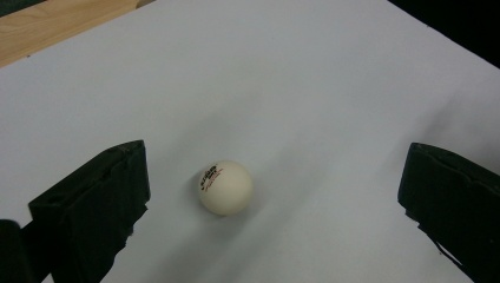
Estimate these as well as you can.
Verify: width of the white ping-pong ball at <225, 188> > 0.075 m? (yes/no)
No.
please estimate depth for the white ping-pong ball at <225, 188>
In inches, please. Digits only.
6.8
